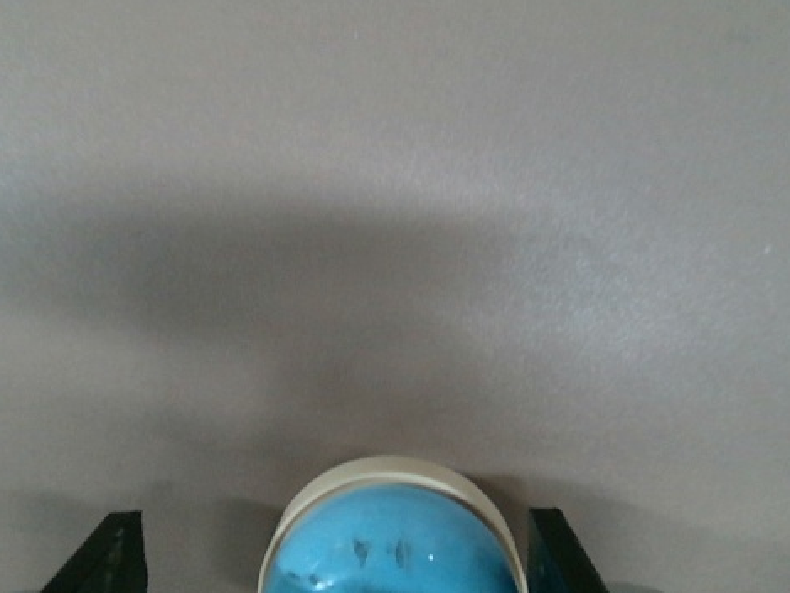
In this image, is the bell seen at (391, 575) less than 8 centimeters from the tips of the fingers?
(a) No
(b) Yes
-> b
